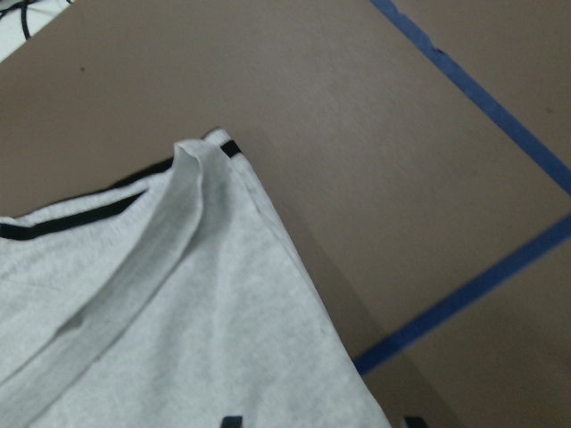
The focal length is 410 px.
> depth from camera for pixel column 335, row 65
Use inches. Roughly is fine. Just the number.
11
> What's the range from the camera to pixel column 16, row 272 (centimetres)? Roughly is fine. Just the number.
32
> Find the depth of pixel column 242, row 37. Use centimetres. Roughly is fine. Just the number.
32
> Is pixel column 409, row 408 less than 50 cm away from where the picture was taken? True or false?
True
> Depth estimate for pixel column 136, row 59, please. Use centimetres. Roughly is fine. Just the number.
34
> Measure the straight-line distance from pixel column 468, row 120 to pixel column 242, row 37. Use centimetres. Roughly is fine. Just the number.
18
